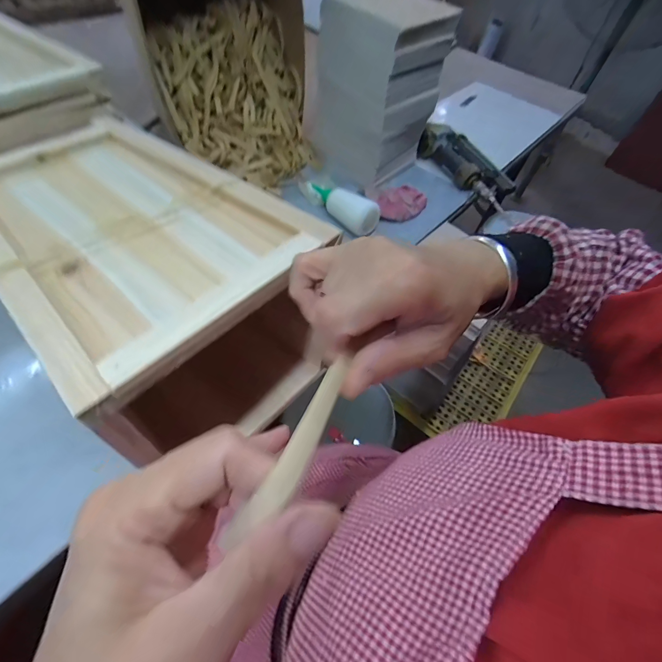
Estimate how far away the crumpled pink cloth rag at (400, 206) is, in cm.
72.9
